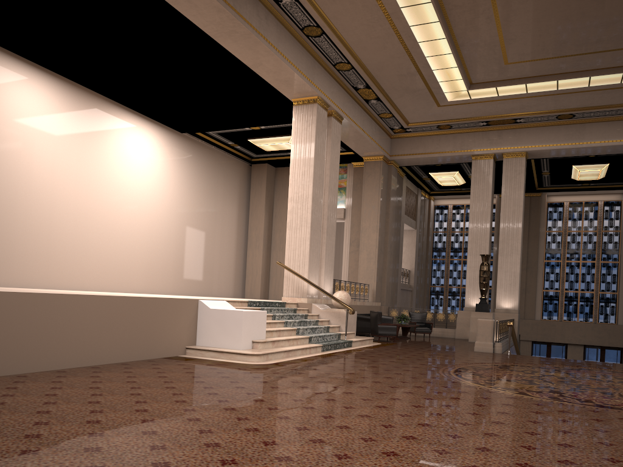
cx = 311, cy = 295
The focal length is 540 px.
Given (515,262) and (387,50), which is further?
(515,262)

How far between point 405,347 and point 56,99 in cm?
1067

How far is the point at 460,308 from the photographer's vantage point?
84.5 feet

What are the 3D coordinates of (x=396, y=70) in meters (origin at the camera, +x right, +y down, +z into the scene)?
(2.27, -6.01, 14.36)

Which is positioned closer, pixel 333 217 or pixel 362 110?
pixel 333 217

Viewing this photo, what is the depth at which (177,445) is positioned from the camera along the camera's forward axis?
12.2 ft

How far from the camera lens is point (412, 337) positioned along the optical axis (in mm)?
17776

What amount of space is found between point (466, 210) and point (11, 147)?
19697 millimetres

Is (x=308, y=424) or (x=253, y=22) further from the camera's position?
(x=253, y=22)

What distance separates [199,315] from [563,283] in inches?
773

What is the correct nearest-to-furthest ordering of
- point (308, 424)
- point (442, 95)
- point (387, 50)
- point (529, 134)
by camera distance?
point (308, 424) → point (387, 50) → point (442, 95) → point (529, 134)

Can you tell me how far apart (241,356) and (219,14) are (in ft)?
21.3

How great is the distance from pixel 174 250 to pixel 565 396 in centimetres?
1360

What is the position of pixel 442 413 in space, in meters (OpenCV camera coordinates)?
(1.31, 1.18, 5.34)

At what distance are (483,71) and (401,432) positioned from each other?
12.9m

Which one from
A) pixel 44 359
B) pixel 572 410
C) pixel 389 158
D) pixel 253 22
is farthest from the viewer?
pixel 389 158

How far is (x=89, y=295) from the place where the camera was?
7.22 meters

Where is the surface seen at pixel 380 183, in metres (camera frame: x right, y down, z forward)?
(2.47, -4.00, 19.20)

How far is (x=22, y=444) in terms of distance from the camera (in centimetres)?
356

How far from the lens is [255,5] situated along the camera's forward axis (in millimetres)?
10823

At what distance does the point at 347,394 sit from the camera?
241 inches

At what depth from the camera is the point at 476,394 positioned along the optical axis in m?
6.58

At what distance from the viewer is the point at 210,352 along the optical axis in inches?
353
